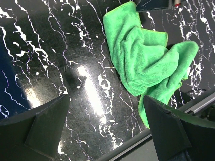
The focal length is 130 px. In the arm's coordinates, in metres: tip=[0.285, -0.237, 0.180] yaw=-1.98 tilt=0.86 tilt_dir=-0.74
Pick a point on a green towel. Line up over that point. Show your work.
Green towel: pixel (144, 60)
Spot straight below the gripper: (81, 85)
Offset right in the picture ≈ 0.142 m
Offset up in the picture ≈ 0.060 m
Picture right, in the arm's axes = (cos(yaw), sin(yaw)) = (cos(-1.98), sin(-1.98)) = (-0.398, -0.917)
Picture up, in the arm's axes = (-sin(yaw), cos(yaw)) = (0.917, -0.398)
Move = offset right × picture right + offset up × picture up = 0.142 × (-0.398, -0.917) + 0.060 × (0.917, -0.398) = (-0.001, -0.154) m
Target = tip + move = (0.285, -0.237) + (-0.001, -0.154) = (0.284, -0.391) m
Length of the move = √((-0.001)² + (-0.154)²) = 0.154 m
Lined up already (within 0.02 m)? 0.154 ≥ 0.02, so no
